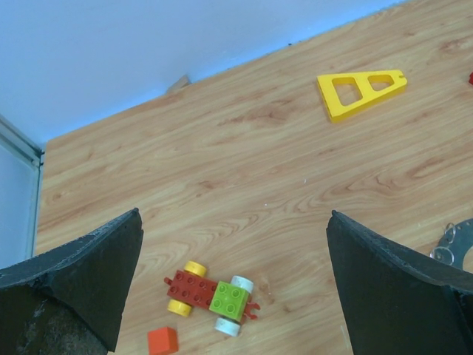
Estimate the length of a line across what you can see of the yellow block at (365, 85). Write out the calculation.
True span ≈ 12.9 cm
Edge pixels: (323, 100), (402, 72)
Apparent span = √((402 − 323)² + (100 − 72)²) = 84 px
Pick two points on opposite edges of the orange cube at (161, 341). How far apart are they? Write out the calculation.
True span ≈ 3.1 cm
Edge pixels: (148, 342), (176, 340)
Apparent span = √((176 − 148)² + (342 − 340)²) = 28 px
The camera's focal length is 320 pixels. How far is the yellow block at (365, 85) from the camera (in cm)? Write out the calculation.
Distance from the camera = focal length × true span ÷ apparent span = 320 × 12.9 ÷ 84 = 49.1 cm
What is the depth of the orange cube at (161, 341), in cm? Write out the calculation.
Distance from the camera = focal length × true span ÷ apparent span = 320 × 3.1 ÷ 28 = 35.4 cm
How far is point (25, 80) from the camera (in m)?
0.544
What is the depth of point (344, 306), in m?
0.127
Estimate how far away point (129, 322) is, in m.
0.399
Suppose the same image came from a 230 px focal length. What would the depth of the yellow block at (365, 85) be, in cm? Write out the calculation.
Distance from the camera = focal length × true span ÷ apparent span = 230 × 12.9 ÷ 84 = 35.3 cm
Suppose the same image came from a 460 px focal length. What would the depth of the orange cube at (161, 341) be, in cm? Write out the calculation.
Distance from the camera = focal length × true span ÷ apparent span = 460 × 3.1 ÷ 28 = 50.9 cm
